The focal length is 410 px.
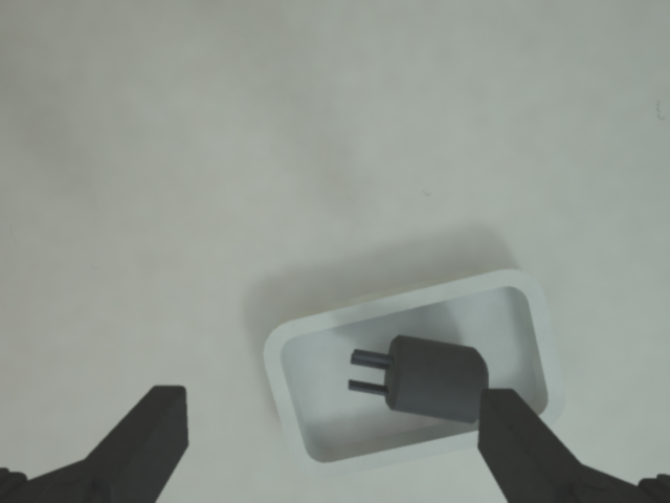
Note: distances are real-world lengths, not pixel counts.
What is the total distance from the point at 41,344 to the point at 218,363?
0.08 meters

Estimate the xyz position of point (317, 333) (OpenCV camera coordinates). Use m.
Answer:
(-0.007, 0.036, 0.177)

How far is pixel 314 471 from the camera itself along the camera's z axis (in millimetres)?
173

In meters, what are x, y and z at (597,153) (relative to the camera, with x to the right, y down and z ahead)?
(0.107, -0.040, 0.167)

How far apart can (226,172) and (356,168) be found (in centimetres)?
5.5

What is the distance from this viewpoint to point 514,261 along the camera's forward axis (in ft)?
0.57

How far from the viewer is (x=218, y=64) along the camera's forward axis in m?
0.17

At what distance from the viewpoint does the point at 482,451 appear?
12.2 centimetres

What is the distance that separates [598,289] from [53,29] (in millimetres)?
253

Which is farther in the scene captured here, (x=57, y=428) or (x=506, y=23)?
(x=57, y=428)

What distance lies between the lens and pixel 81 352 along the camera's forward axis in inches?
7.32

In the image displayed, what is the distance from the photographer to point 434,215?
0.566ft

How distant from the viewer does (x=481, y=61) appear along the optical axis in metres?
0.17

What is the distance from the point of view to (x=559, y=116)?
16.6 centimetres

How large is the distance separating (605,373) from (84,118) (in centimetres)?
24.9

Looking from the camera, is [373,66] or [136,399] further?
[136,399]

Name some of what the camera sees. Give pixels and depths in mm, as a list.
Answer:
- plug (427, 377): 148 mm
